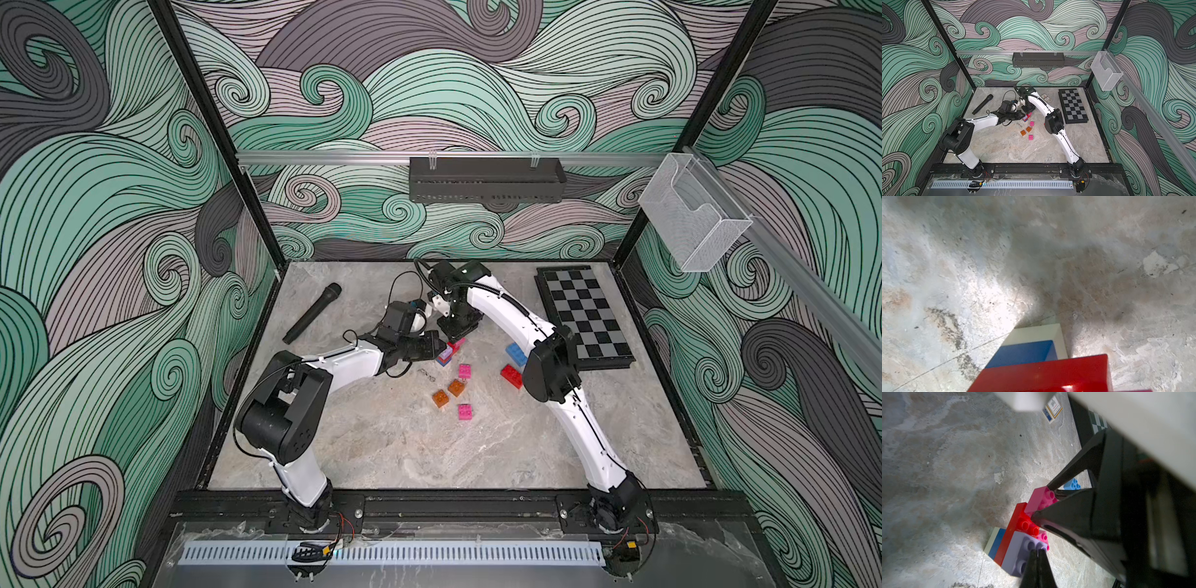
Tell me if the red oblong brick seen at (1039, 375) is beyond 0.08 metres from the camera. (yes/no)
Yes
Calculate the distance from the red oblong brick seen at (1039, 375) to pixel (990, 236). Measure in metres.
0.08 metres
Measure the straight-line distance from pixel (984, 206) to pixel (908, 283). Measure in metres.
0.07 metres
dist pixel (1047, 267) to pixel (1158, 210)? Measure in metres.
0.07 metres
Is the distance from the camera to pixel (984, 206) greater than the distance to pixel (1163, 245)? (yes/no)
Yes
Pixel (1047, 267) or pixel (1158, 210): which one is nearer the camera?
Pixel (1158, 210)
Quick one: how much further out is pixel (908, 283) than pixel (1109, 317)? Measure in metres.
0.03 metres
